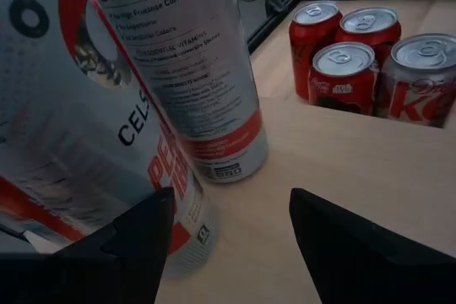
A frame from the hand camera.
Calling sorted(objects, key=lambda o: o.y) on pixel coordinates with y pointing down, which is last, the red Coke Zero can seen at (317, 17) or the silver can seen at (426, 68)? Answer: the silver can
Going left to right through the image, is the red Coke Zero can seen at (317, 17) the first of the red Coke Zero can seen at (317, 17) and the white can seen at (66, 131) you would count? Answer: no
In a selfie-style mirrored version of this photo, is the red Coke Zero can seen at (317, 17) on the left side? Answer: yes
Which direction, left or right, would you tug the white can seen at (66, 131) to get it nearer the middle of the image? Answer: right
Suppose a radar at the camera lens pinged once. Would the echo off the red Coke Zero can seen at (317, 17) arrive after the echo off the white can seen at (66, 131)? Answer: yes
